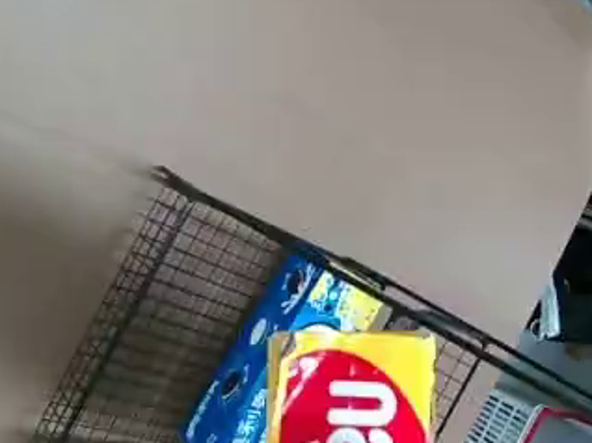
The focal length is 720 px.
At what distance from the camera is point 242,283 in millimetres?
549

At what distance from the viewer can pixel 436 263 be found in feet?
2.098

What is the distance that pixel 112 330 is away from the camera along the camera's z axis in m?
0.513

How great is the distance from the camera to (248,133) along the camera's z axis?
1.710 ft

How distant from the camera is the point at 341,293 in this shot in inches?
20.18

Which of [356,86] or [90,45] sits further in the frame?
[356,86]

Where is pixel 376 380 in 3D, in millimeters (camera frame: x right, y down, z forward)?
(16, 32, 142)

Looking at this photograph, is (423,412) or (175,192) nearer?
(423,412)

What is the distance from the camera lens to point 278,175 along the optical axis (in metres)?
0.541

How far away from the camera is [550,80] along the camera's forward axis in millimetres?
645

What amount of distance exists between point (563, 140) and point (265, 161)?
31.4 cm

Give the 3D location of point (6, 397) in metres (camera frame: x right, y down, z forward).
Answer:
(-0.188, 0.116, 0.492)

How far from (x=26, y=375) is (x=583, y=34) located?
544 millimetres

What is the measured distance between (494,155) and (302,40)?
0.219m

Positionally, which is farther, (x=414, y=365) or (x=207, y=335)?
(x=207, y=335)

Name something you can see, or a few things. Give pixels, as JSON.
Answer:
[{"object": "wire rack", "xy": [157, 315]}]

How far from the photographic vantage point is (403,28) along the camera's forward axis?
0.558m

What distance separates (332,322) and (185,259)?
11.3 centimetres
